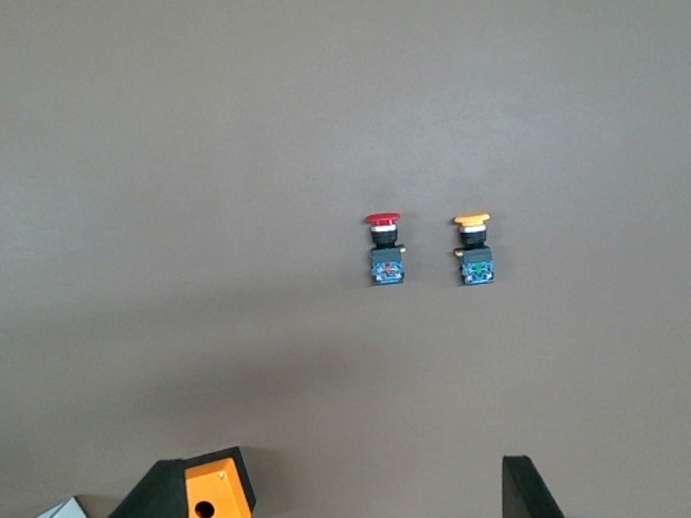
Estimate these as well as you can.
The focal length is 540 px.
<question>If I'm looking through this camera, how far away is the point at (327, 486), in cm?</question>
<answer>About 64.6 cm.</answer>
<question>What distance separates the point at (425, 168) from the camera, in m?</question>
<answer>It's 0.602 m away.</answer>
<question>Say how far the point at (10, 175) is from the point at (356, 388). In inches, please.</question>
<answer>Roughly 18.2 in.</answer>
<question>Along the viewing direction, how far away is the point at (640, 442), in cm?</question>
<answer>62.0 cm from the camera.</answer>
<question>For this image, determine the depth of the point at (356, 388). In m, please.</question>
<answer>It's roughly 0.632 m from the lens.</answer>
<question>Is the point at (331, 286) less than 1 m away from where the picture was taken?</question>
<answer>Yes</answer>
